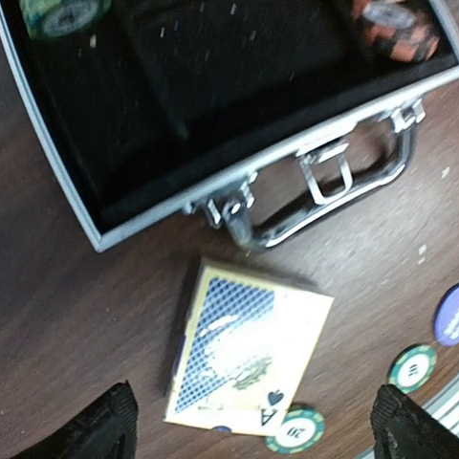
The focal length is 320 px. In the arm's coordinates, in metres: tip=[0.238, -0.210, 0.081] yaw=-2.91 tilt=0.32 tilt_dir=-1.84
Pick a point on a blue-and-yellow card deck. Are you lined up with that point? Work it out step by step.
Blue-and-yellow card deck: at (254, 325)
Going straight down, the gripper lands at: (236, 335)
Gap right in the picture ≈ 0.008 m
Gap up in the picture ≈ 0.004 m
Picture right, in the arm's axes = (cos(yaw), sin(yaw)) = (cos(-2.91), sin(-2.91)) = (-0.973, -0.230)
Picture up, in the arm's axes = (-sin(yaw), cos(yaw)) = (0.230, -0.973)
Move = gap right · picture right + gap up · picture up = 0.008 · (-0.973, -0.230) + 0.004 · (0.230, -0.973) = (-0.007, -0.006) m
Target = tip + move = (0.238, -0.210) + (-0.007, -0.006) = (0.231, -0.216) m
Length of the move = √((-0.007)² + (-0.006)²) = 0.009 m
Lined up (within 0.02 m)? 0.009 < 0.02, so yes
